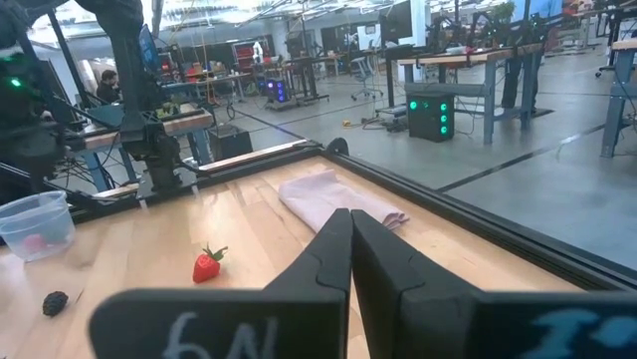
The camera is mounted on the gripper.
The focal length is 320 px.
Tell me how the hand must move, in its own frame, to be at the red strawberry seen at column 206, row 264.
6.0 in to the left, 7.5 in down, 9.7 in forward

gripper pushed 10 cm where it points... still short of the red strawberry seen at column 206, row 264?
yes

